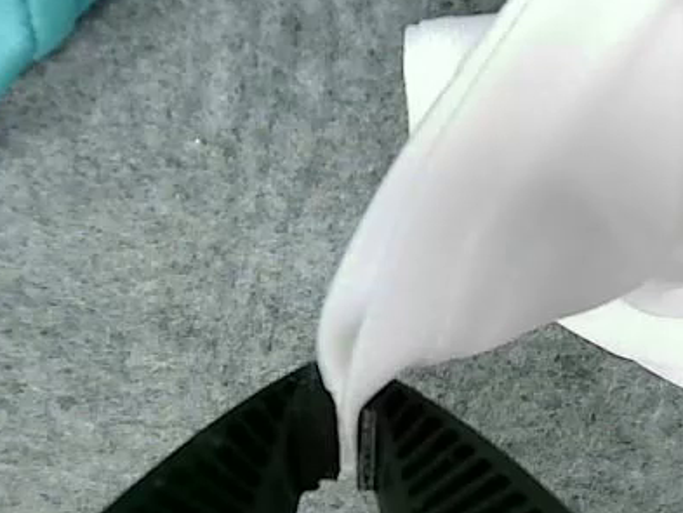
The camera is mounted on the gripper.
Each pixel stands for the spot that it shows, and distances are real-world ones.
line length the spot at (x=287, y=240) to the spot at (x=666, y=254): 7.4 centimetres
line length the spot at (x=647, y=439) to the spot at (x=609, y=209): 7.4 centimetres
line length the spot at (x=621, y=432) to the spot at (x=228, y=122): 11.7 centimetres
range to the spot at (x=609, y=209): 14.3 centimetres
